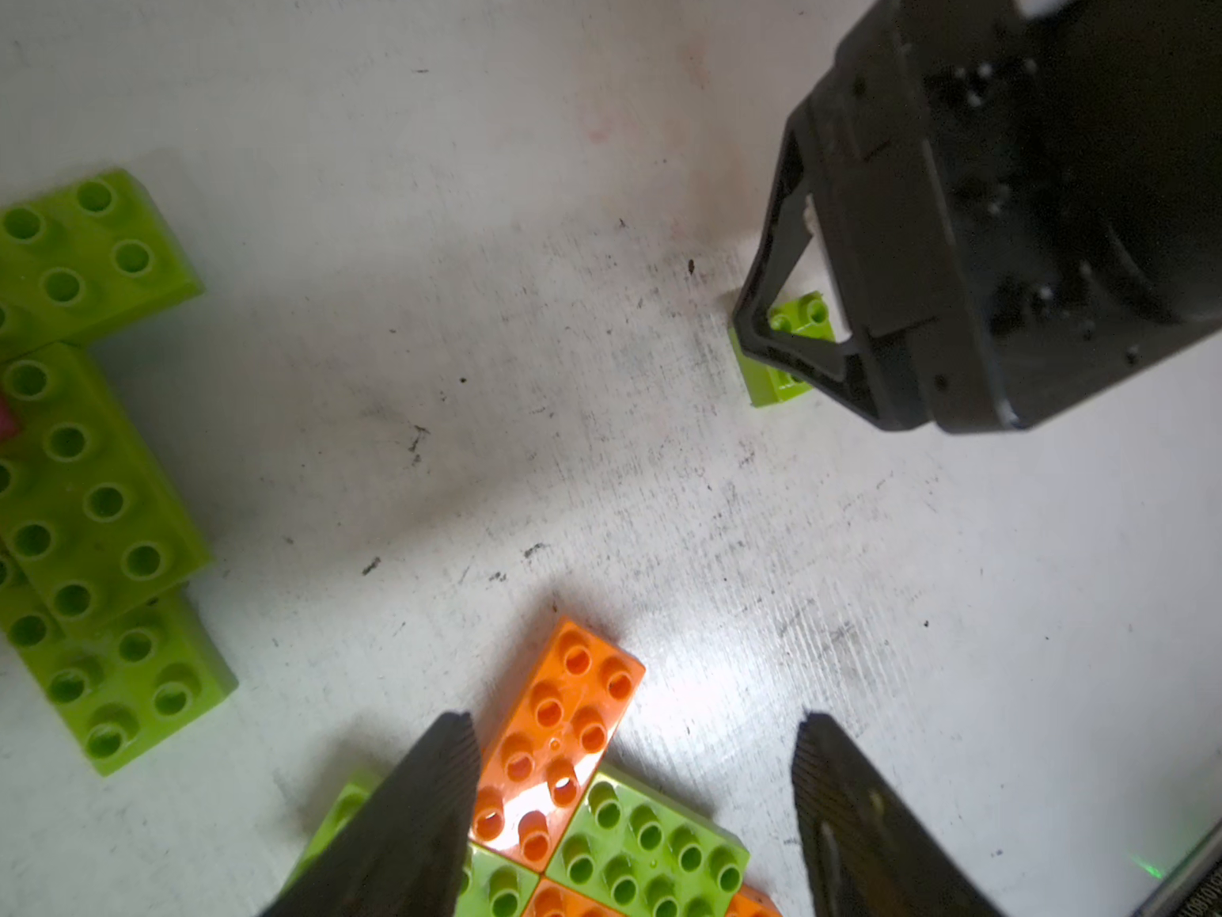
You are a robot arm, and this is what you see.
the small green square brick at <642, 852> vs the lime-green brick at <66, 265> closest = lime-green brick
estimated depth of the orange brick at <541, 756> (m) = 0.162
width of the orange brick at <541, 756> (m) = 0.031
